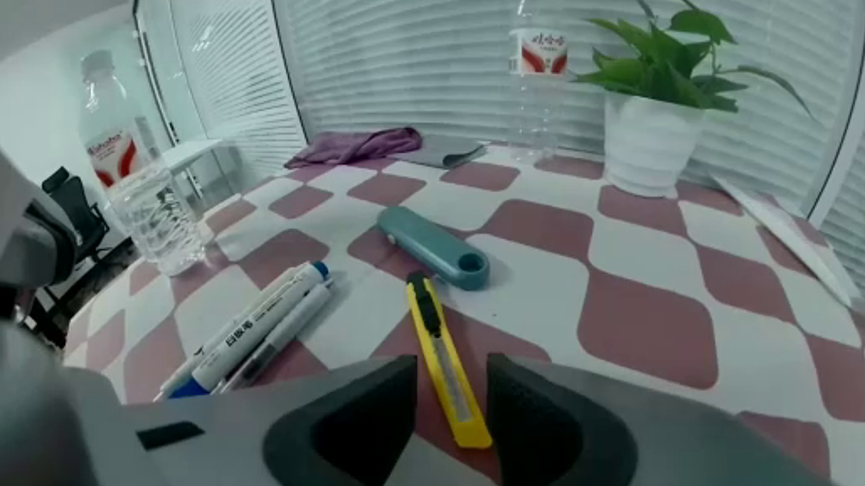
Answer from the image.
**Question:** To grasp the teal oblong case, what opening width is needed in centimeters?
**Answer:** 3.0 cm

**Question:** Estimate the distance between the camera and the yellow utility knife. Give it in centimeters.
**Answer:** 10.8 cm

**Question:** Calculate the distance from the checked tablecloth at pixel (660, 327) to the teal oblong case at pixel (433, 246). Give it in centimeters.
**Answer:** 14.8 cm

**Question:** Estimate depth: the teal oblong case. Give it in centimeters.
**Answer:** 16.8 cm

